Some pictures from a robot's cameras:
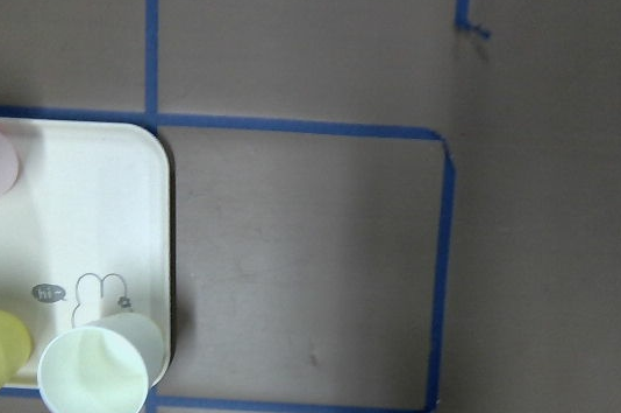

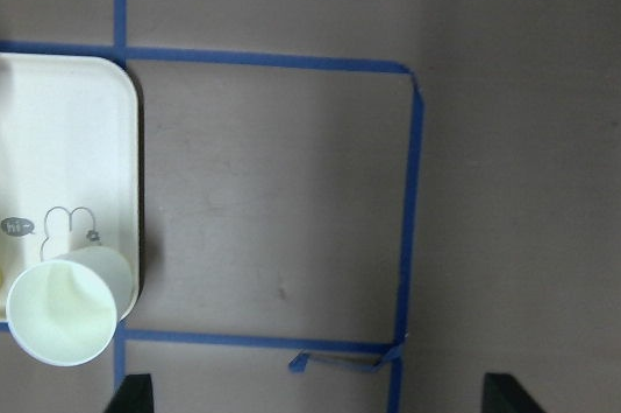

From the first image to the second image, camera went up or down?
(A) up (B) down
(B)
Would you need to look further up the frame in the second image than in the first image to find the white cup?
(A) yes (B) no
(A)
